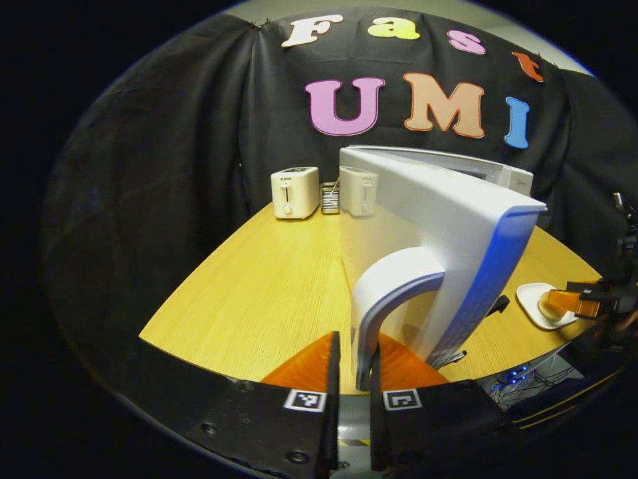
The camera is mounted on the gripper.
- Locate the small rack with one point.
= 329,197
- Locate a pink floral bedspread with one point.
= no pink floral bedspread visible
- Measure point 328,185 to point 347,289, straight line. I need it in centimeters. Round it. Number only.
= 45
